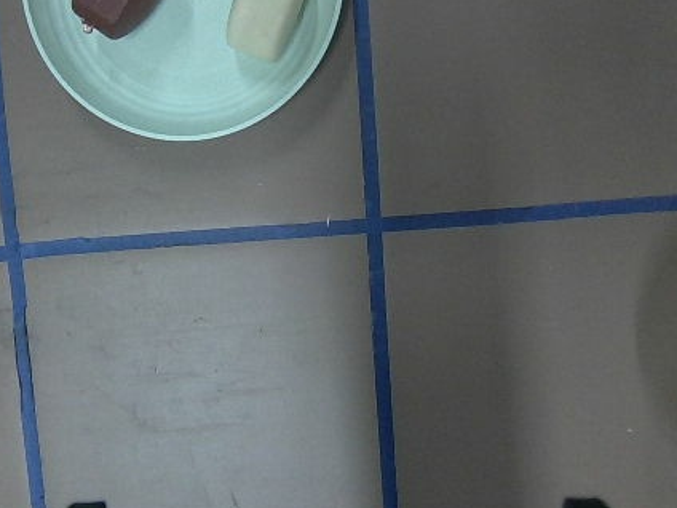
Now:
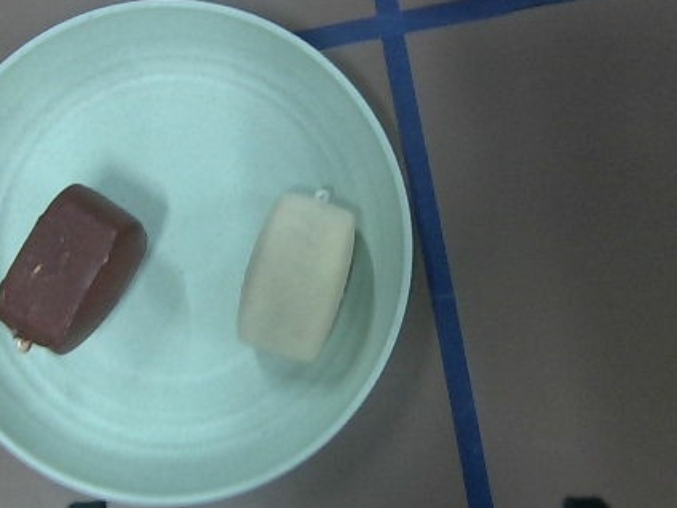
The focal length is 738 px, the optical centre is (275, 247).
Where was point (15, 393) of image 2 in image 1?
[77, 69]
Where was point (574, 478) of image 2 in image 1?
[430, 157]
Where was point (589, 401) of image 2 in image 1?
[447, 109]
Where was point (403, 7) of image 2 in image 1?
out of view
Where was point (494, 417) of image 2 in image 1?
[385, 115]
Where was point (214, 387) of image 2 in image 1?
[207, 79]
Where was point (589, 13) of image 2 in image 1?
out of view
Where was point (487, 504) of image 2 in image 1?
[375, 169]
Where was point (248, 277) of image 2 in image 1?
[235, 3]
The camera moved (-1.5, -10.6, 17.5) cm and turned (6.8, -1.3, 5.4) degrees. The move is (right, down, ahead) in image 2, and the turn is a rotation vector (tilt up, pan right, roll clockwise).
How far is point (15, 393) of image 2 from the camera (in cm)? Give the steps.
In image 1: (77, 69)
Lens distortion: small
With the camera's turn undone = (77, 69) rotated by (-6.8, 1.3, -5.4) degrees = (87, 178)
Parallax in y = 178 - 393 = -215 px
Pixels from centre = 178 - 247 = -69 px
Depth = (focal length * move down - pixels from centre * move ahead) / parallax = (738 * (-10.6) - (-69) * 17.5) / (-215) = (-7822.8 - (-1207.5)) / (-215) = -6615.3 / (-215) = 30.8 cm
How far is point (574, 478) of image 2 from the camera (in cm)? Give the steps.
In image 1: (430, 157)
Lens distortion: small
With the camera's turn undone = (430, 157) rotated by (-6.8, 1.3, -5.4) degrees = (441, 230)
Parallax in y = 230 - 478 = -248 px
Pixels from centre = 230 - 247 = -17 px
Depth = (focal length * move down - pixels from centre * move ahead) / parallax = (738 * (-10.6) - (-17) * 17.5) / (-248) = (-7822.8 - (-297.5)) / (-248) = -7525.3 / (-248) = 30.3 cm
